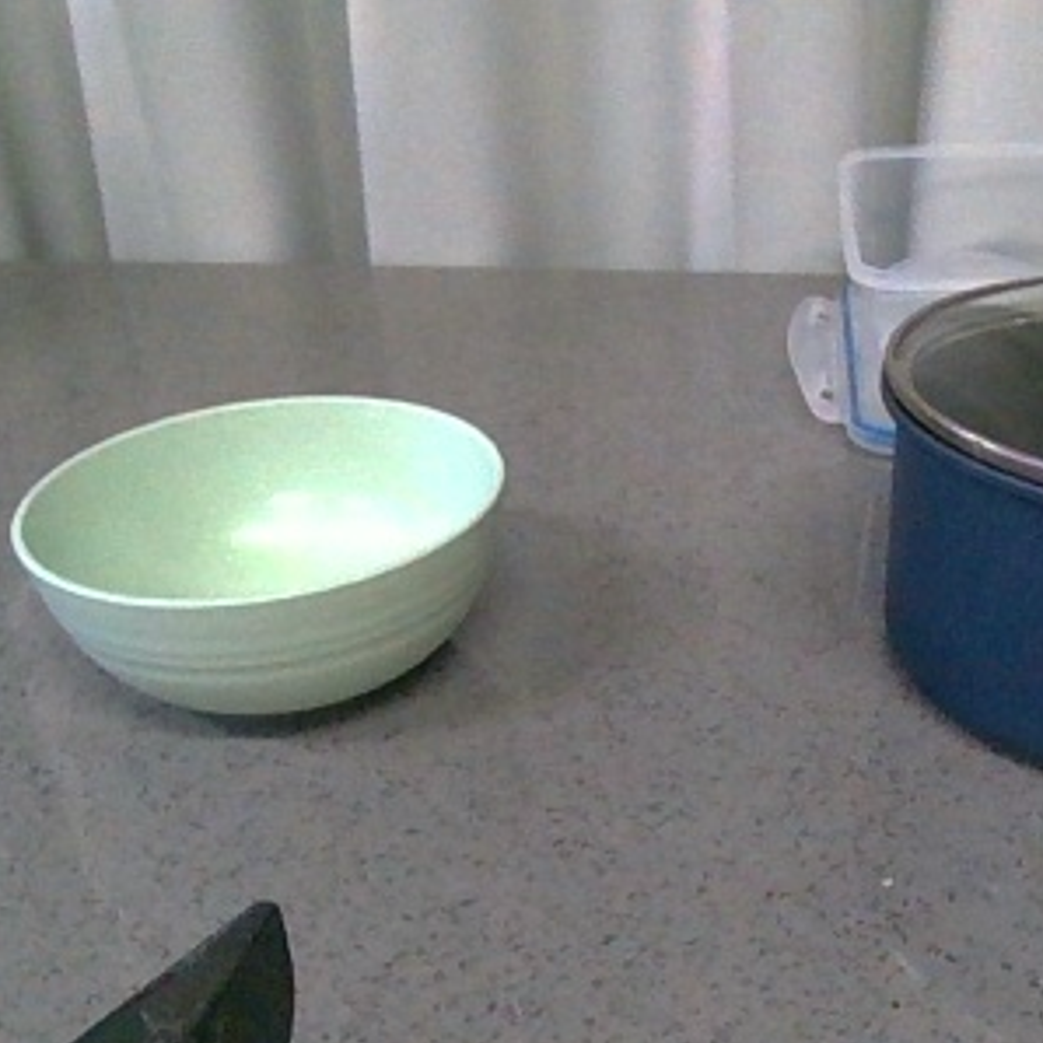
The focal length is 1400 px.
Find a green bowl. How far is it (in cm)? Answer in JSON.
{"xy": [243, 558], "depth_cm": 44.6}
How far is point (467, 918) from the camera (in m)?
0.327
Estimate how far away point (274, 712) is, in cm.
37.9
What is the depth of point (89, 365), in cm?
64.7
